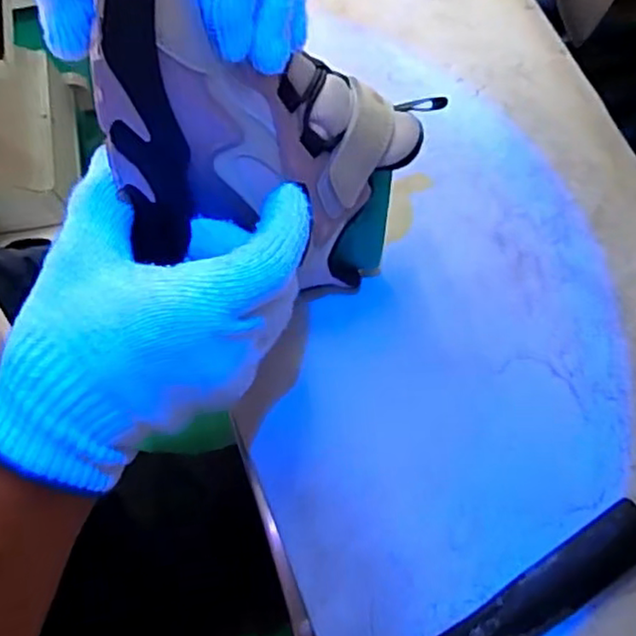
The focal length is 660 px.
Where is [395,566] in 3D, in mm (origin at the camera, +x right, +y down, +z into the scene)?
(40, 129, 333)

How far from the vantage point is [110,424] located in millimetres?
282

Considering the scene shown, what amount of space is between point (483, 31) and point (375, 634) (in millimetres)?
409

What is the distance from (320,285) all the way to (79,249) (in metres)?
0.15

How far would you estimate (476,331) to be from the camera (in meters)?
0.39

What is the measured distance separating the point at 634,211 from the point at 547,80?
0.382ft

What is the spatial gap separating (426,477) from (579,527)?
0.08 m

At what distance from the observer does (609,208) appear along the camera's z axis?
41.4 centimetres

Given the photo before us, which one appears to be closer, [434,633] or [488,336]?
[434,633]

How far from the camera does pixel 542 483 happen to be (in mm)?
350

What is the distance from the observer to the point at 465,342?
385 mm

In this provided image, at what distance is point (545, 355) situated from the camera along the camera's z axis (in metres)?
0.38

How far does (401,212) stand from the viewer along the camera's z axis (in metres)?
0.42

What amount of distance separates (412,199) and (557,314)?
4.55 inches

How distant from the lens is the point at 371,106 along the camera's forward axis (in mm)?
322

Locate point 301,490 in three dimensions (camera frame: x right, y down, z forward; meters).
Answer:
(-0.009, 0.093, 0.348)

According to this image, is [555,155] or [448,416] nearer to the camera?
[448,416]

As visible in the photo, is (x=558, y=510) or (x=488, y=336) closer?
(x=558, y=510)

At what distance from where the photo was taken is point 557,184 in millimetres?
424

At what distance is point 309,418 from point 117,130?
0.591 ft

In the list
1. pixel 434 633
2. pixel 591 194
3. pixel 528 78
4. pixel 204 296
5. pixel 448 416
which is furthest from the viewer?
pixel 528 78

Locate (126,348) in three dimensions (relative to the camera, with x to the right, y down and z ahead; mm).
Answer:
(-75, 12, 262)

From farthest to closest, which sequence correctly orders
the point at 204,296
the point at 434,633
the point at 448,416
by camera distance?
the point at 448,416 → the point at 434,633 → the point at 204,296
